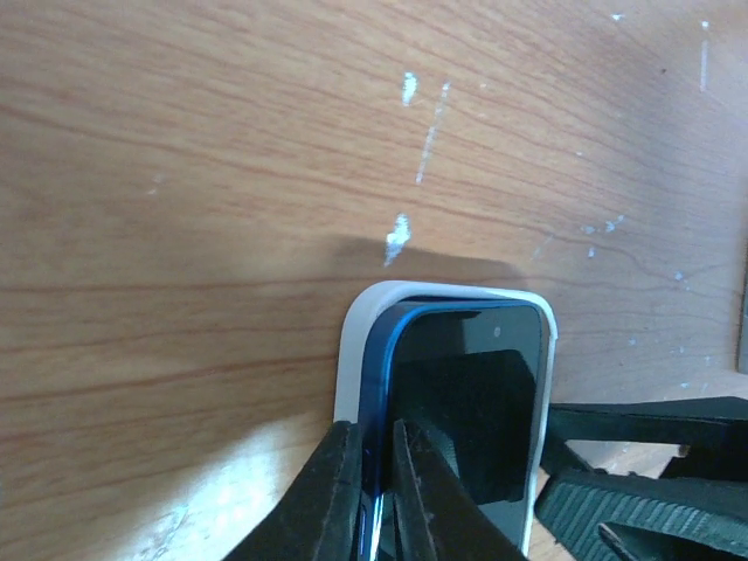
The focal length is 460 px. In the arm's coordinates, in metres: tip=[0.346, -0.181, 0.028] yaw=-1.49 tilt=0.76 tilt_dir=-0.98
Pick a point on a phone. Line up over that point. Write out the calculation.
Phone: pixel (452, 365)
Where the gripper would land: (376, 449)
Gap right in the picture ≈ 0.024 m
Gap up in the picture ≈ 0.013 m
Picture right, in the arm's axes = (cos(yaw), sin(yaw)) = (cos(-1.49), sin(-1.49)) = (0.081, -0.997)
Picture up, in the arm's axes = (-sin(yaw), cos(yaw)) = (0.997, 0.081)
Move = gap right × picture right + gap up × picture up = 0.024 × (0.081, -0.997) + 0.013 × (0.997, 0.081) = (0.015, -0.023) m
Goal = tip + move = (0.346, -0.181) + (0.015, -0.023) = (0.361, -0.204) m
Distance to move = √(0.015² + (-0.023)²) = 0.027 m
Already lined up (within 0.02 m)? 0.027 ≥ 0.02, so no
